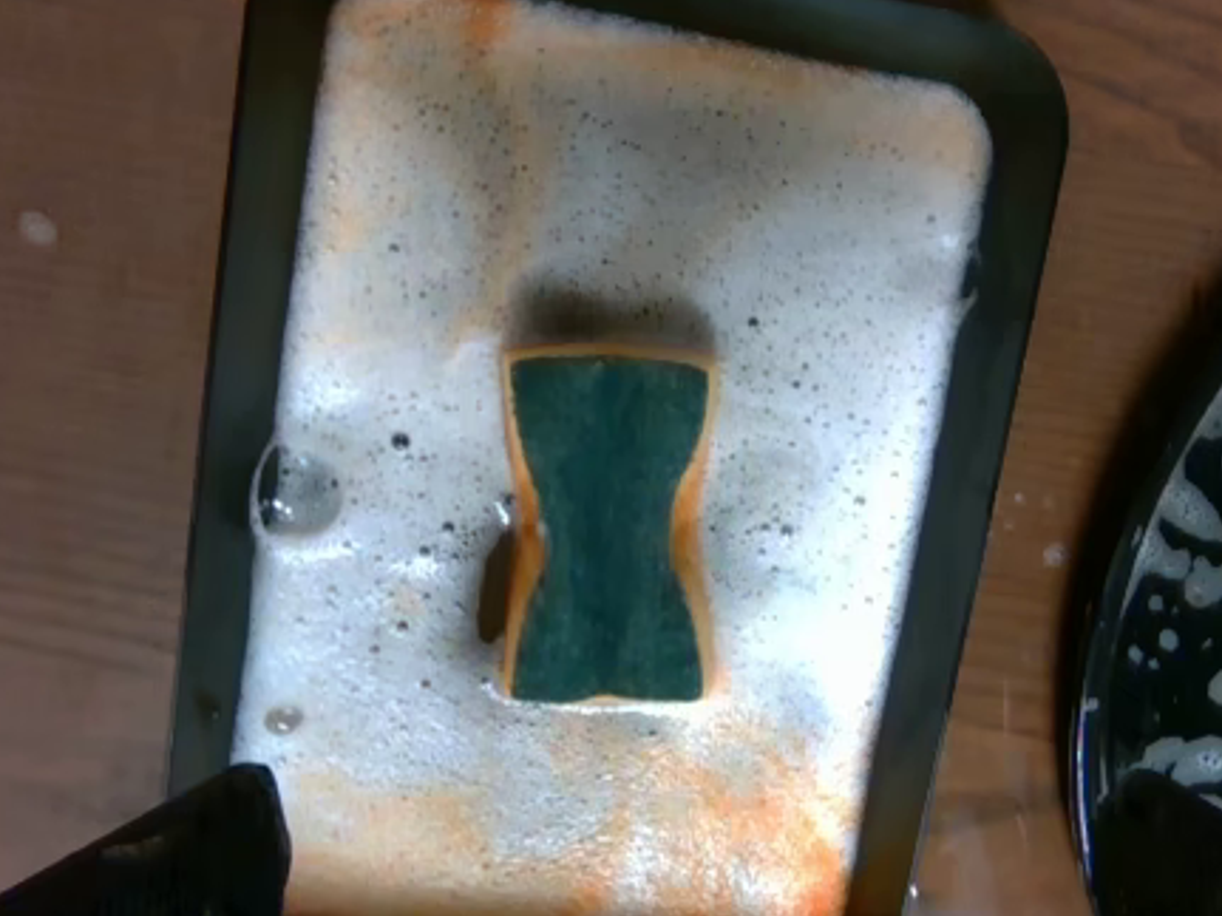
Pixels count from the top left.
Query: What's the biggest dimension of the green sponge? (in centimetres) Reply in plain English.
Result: Maybe 8.7 cm.
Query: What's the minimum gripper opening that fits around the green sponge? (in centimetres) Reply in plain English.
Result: Somewhere near 4.5 cm.
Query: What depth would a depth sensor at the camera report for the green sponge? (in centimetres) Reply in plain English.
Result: Estimated at 22.3 cm.
